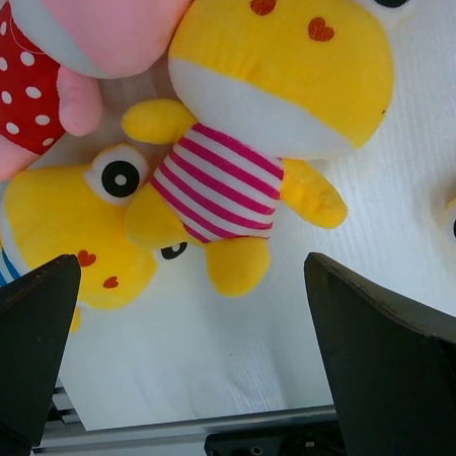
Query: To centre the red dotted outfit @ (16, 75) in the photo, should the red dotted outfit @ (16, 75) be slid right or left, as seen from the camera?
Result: Right
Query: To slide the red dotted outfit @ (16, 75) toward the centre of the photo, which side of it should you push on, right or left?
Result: Left
